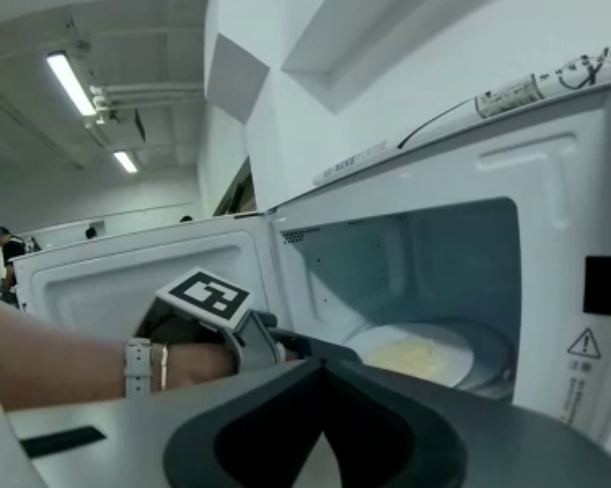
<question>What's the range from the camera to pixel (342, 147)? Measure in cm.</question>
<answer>72.9</answer>
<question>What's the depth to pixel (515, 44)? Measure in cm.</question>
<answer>24.3</answer>
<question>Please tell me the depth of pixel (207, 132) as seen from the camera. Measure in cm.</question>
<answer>287.9</answer>
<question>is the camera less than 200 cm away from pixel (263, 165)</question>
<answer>yes</answer>
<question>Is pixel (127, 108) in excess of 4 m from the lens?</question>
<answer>no</answer>
